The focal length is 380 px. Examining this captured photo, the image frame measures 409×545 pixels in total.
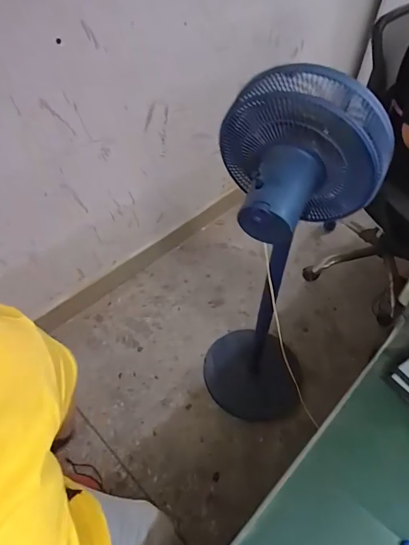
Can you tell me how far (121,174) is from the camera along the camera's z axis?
130.2 centimetres

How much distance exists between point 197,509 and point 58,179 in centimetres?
102.7

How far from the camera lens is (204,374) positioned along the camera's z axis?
1281 mm

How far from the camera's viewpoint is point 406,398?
17.12 inches

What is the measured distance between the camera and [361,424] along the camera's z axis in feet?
1.518

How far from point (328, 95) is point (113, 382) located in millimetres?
1071

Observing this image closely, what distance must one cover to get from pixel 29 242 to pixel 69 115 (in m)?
0.384

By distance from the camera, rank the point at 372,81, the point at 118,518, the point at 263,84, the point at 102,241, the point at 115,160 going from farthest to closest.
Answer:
the point at 102,241, the point at 115,160, the point at 372,81, the point at 263,84, the point at 118,518

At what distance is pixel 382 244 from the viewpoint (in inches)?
57.93

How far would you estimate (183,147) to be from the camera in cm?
140.5

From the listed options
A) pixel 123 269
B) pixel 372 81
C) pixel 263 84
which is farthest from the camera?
pixel 123 269

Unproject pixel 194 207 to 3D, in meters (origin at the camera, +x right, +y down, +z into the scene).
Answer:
(-0.044, -0.275, 1.603)

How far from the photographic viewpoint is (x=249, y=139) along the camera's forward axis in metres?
0.703

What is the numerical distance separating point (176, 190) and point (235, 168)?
75.1cm

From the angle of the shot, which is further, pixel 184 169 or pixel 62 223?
pixel 184 169

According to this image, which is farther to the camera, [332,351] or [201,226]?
[201,226]

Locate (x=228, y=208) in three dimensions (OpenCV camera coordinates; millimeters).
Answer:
(116, -313, 1837)

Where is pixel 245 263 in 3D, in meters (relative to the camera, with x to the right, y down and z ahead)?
(0.178, -0.040, 1.647)

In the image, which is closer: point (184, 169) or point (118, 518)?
point (118, 518)

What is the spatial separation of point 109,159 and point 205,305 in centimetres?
65.6

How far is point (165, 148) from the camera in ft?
4.516

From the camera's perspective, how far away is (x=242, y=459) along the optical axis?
1.077 m

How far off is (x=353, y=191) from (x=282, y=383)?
0.724m
